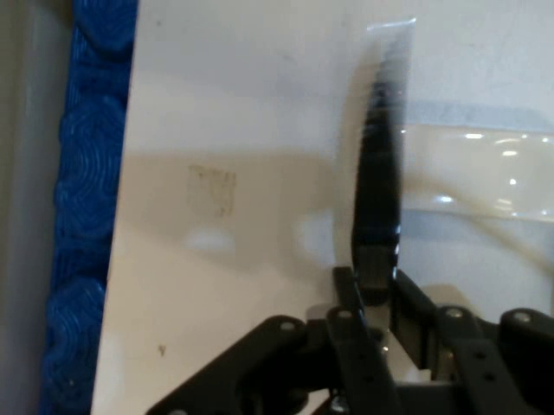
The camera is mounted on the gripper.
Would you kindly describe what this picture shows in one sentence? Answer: A black robotic gripper holds what looks like a shiny knife blade over a flat white surface with small brown marks, with a blue textured strip along the left side.
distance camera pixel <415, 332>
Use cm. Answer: 15.0 cm
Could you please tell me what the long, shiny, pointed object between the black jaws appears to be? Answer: It appears to be a knife with a reflective metal blade.
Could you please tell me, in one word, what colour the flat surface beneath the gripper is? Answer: White
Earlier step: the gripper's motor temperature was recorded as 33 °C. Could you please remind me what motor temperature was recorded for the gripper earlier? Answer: The recorded motor temperature was 33 °C.
